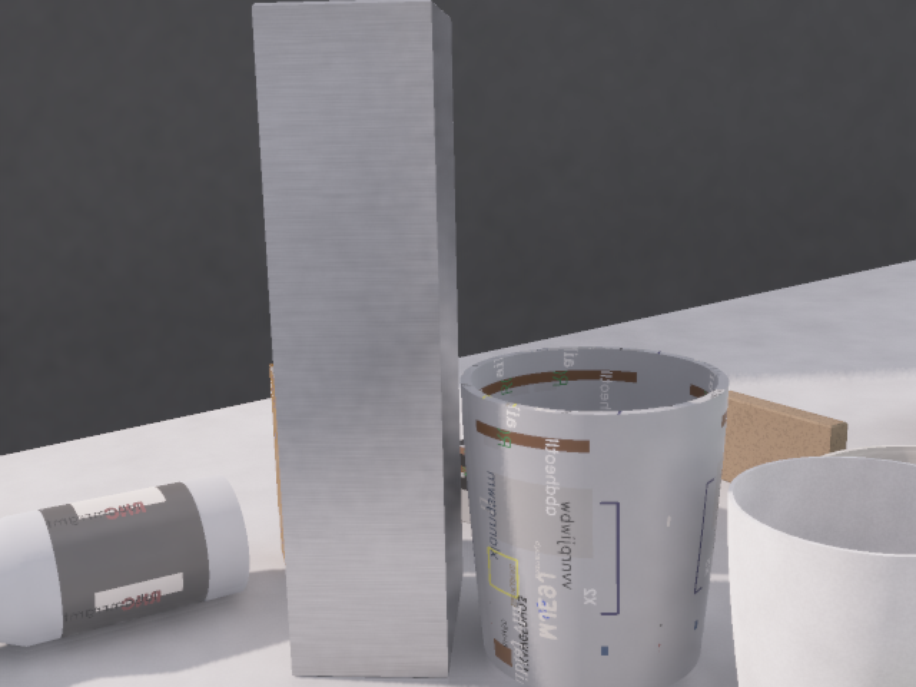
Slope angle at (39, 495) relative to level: 0°
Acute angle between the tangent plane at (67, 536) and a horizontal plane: 38°
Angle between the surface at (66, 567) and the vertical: 25°
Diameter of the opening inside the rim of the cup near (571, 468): 79 mm
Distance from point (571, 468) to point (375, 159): 105 mm
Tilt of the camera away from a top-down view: 77°
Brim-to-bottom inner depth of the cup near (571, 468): 87 mm
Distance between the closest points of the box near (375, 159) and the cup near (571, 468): 4 mm
